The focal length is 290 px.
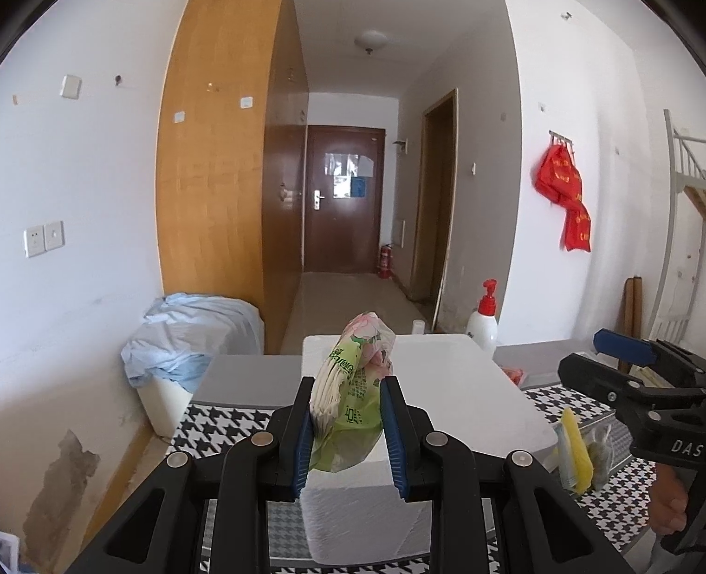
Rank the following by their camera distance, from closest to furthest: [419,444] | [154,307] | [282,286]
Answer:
[419,444] < [154,307] < [282,286]

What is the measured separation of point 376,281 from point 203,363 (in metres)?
2.91

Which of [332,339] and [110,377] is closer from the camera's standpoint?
[332,339]

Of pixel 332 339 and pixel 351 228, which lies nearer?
pixel 332 339

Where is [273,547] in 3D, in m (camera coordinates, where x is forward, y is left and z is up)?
(0.181, 0.077, -0.249)

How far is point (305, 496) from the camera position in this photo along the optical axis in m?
0.12

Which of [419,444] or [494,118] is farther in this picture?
[494,118]

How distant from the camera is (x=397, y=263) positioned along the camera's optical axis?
3548 mm

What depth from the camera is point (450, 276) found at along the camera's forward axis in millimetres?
2109

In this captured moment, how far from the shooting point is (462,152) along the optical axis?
181.8 cm

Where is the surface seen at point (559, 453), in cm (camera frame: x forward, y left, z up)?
(24.5, -26.6, -20.4)

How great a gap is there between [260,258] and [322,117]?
292.7 centimetres

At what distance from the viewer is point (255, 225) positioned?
1280mm

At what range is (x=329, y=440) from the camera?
92 millimetres

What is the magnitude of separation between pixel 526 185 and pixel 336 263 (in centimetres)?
294.2

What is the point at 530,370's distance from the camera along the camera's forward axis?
0.50m

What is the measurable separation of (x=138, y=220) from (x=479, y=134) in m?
2.02

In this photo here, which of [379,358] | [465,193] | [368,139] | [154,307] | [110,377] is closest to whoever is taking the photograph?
[379,358]

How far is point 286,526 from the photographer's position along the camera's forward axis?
8.20 inches

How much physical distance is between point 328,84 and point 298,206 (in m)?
1.71

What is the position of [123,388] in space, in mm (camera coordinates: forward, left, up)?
(872, 989, -412)

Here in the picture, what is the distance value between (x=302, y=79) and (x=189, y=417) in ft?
9.84

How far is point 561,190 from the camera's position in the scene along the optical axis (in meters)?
1.12
